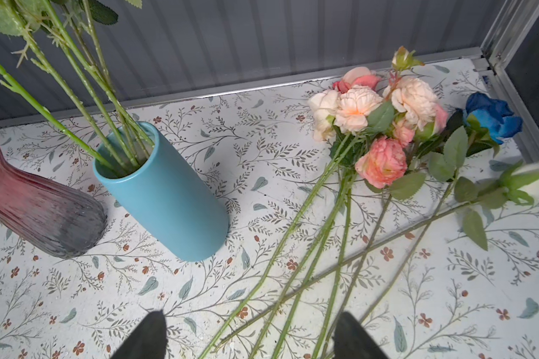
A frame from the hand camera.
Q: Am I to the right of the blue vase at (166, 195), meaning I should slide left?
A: Yes
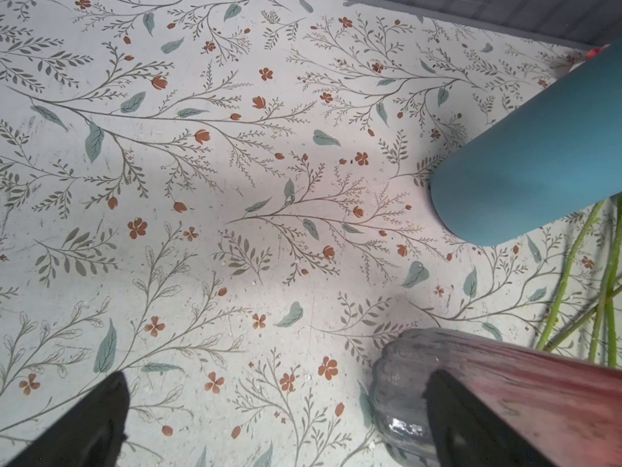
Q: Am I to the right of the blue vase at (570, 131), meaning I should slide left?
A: No
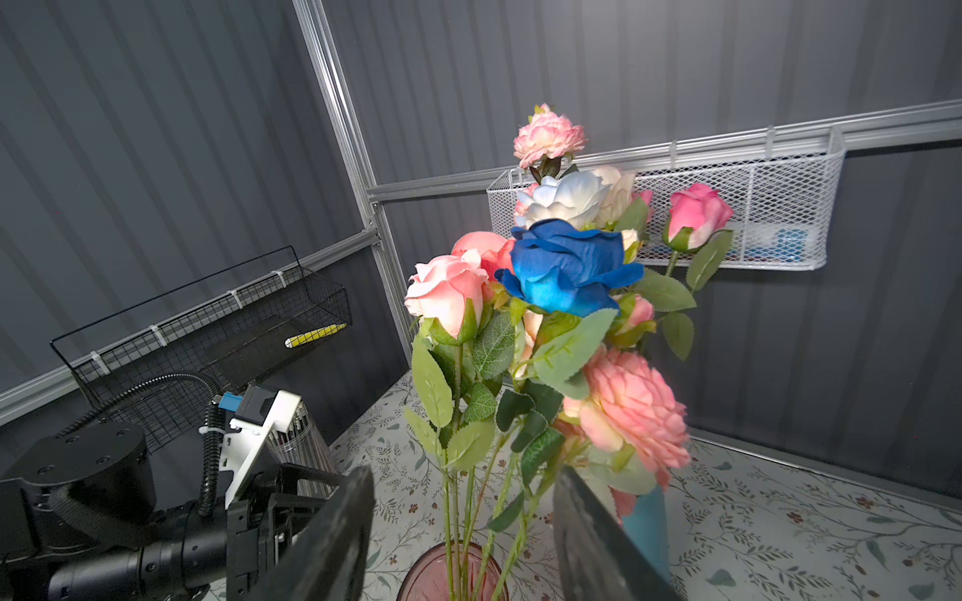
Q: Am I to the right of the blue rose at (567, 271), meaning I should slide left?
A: No
